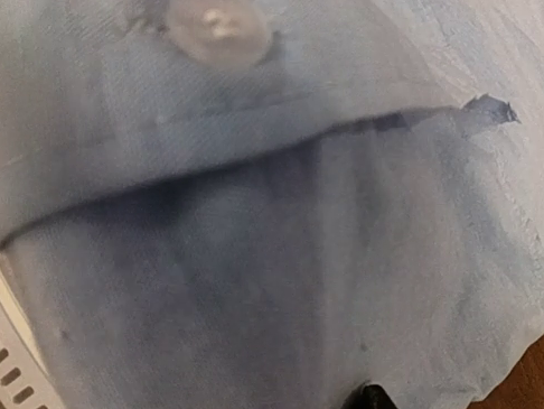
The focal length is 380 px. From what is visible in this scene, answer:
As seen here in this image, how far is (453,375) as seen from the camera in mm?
143

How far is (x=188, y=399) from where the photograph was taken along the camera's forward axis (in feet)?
0.326

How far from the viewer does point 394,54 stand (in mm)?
147

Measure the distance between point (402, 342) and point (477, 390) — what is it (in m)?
0.064

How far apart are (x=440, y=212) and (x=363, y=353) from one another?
66 millimetres

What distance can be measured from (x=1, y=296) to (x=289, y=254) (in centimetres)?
14.2

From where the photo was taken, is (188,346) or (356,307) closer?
(188,346)

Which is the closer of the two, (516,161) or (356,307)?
(356,307)

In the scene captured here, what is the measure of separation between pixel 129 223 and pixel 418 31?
0.471ft

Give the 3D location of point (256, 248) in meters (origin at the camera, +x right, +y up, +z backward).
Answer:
(-0.005, -0.014, -0.120)

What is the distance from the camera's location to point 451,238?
0.146 meters

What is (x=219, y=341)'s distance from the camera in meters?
0.107

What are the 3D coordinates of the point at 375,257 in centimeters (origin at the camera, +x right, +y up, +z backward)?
(3.8, -1.9, -13.4)

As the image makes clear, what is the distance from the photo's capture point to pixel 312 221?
0.128 meters

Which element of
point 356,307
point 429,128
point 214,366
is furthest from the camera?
point 429,128

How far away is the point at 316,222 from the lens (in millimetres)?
128

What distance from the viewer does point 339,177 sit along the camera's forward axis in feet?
0.442

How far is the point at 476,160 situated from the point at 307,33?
0.299 ft

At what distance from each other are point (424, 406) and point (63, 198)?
0.158 m

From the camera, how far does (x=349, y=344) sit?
119mm

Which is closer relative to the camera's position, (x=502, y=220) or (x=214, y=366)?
(x=214, y=366)

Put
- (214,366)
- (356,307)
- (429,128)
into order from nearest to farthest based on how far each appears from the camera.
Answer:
(214,366) < (356,307) < (429,128)

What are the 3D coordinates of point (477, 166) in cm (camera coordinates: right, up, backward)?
(9.0, 1.7, -14.9)
